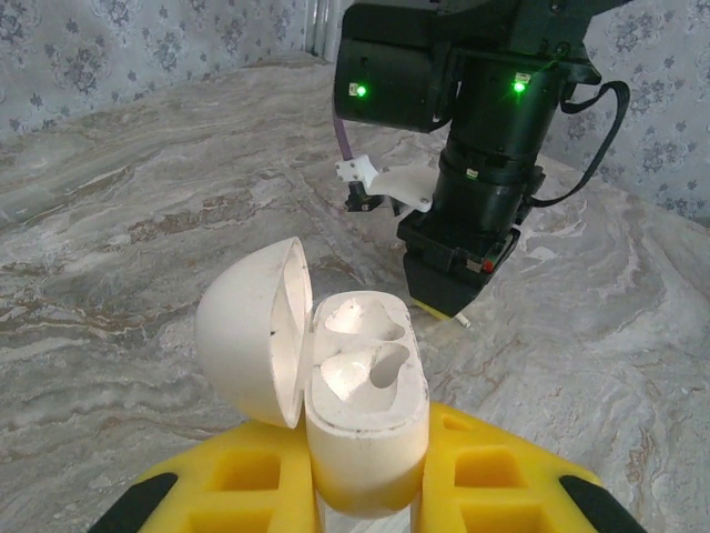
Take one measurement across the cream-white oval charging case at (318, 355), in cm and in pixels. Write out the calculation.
Actual size ~ 4.4 cm
Edges: (230, 266), (423, 461)
Size in pixels = sqrt((423 - 230)**2 + (461 - 266)**2) = 274 px
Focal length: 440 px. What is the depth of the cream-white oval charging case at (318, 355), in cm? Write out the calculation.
Depth = focal length * actual size / size in pixels = 440 * 4.4 / 274 = 7.1 cm
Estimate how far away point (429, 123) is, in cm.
24.8
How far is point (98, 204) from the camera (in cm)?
38.8
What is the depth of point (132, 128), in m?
0.483
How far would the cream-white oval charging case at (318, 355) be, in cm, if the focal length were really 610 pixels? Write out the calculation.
Depth = focal length * actual size / size in pixels = 610 * 4.4 / 274 = 9.8 cm
